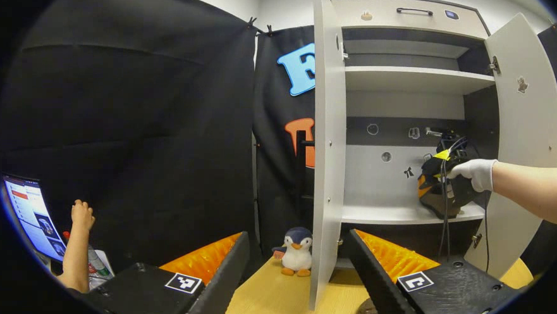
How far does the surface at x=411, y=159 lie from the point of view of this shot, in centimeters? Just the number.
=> 63.6
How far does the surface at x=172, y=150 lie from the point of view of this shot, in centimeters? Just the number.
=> 68.6
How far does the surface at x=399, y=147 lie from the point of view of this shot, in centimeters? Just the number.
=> 64.9
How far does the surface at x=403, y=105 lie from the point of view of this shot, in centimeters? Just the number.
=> 61.9
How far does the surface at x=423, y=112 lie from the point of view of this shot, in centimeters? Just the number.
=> 59.1
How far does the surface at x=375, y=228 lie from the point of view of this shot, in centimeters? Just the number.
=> 67.5
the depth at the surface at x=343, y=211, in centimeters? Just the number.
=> 54.9
